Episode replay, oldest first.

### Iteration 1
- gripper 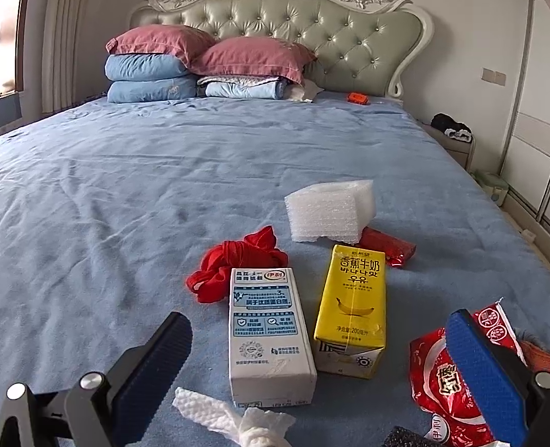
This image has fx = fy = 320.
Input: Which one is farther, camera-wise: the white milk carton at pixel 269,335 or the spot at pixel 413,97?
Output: It would be the spot at pixel 413,97.
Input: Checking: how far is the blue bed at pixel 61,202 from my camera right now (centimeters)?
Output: Roughly 45.3 cm.
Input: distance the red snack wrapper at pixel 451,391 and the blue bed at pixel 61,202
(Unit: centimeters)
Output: My estimate is 58.3 cm.

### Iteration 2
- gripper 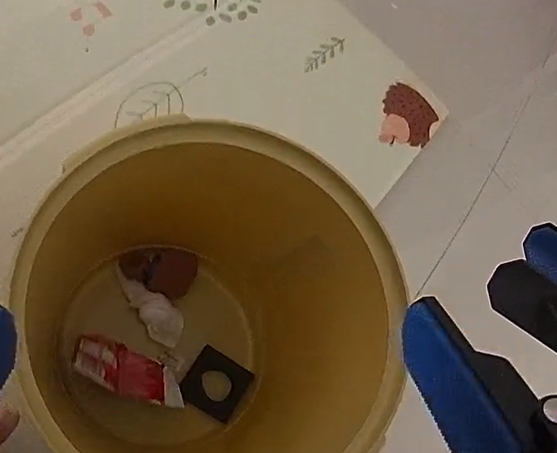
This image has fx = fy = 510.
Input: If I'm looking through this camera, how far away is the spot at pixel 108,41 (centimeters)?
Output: About 65.6 cm.

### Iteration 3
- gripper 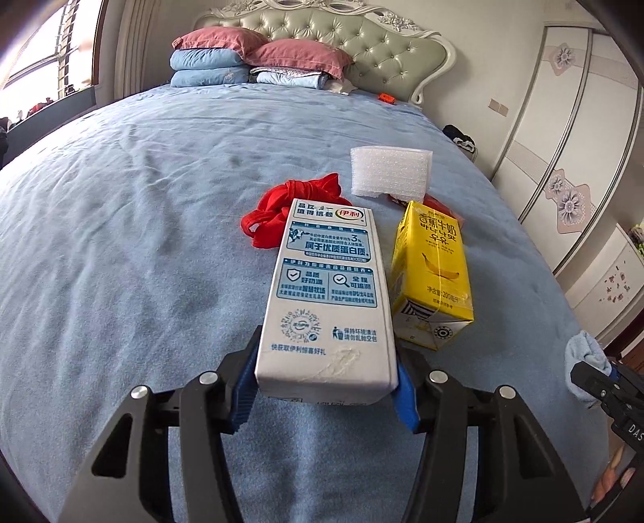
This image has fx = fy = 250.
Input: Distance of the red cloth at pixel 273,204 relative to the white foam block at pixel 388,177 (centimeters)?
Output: Somewhere around 12.9 cm.
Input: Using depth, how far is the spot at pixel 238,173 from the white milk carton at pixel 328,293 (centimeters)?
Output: Looks like 23.5 cm.
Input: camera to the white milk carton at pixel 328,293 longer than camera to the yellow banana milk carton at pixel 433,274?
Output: No.

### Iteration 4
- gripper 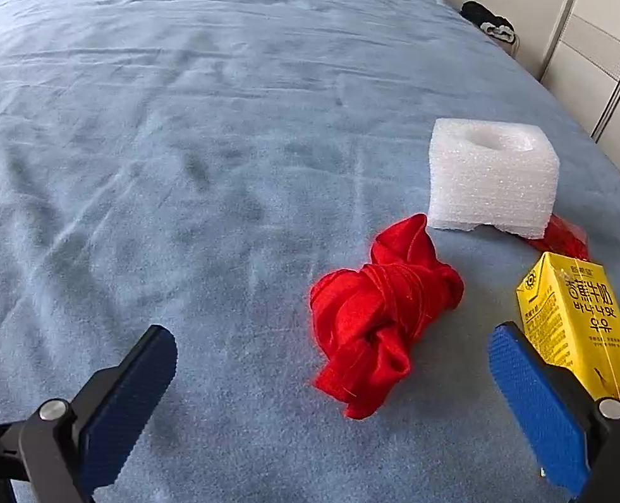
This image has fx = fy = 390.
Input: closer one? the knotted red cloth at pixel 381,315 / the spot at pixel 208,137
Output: The knotted red cloth at pixel 381,315 is the nearer one.

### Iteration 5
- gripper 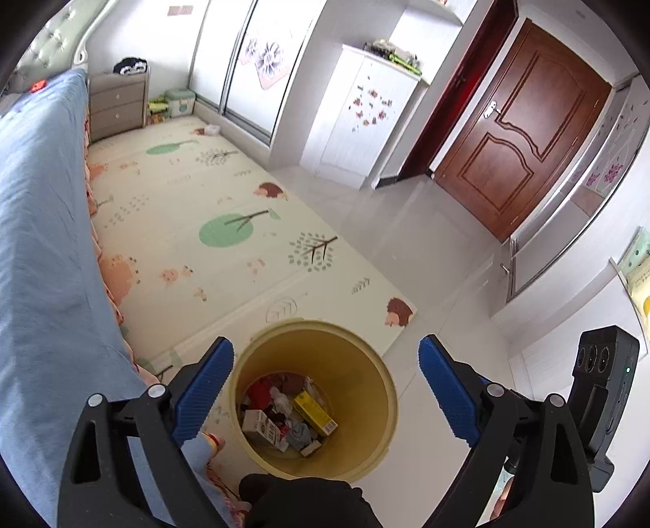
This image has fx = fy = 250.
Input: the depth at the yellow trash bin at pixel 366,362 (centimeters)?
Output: About 43.8 cm from the camera.
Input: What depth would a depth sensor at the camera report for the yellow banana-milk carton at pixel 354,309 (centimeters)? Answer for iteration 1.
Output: The depth is 21.6 cm.
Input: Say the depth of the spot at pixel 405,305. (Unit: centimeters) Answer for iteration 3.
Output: 12.9 cm or so.
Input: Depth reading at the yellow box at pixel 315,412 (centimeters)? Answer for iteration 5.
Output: About 51.6 cm.
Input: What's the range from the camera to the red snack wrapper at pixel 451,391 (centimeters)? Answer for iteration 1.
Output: Somewhere near 15.8 cm.
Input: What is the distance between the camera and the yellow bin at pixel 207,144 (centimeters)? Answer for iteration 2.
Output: It's about 36.9 cm away.
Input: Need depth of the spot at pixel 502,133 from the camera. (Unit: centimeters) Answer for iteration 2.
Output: Around 94.0 cm.
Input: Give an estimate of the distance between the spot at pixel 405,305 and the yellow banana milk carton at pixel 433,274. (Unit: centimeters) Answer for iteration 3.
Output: It's about 3.0 cm.
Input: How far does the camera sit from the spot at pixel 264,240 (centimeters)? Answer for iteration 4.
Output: It's 22.3 cm away.
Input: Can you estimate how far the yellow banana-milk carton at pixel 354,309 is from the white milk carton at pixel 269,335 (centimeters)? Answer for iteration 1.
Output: Looks like 6.5 cm.
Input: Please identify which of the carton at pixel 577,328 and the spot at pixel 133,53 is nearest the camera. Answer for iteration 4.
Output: That would be the carton at pixel 577,328.
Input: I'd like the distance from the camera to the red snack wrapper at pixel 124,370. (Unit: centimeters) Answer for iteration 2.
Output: Roughly 50.3 cm.
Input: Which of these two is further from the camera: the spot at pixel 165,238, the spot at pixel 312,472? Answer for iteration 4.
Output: I think the spot at pixel 165,238.
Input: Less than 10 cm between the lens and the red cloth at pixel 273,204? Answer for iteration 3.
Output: No.
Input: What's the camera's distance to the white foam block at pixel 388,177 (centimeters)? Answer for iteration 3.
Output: Roughly 23.9 cm from the viewpoint.
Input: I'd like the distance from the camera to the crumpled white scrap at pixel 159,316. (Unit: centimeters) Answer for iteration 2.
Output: About 54.0 cm.
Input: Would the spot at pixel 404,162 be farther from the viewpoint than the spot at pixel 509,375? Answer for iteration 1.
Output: Yes.
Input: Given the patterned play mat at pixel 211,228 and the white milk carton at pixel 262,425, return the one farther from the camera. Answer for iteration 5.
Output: My answer is the patterned play mat.
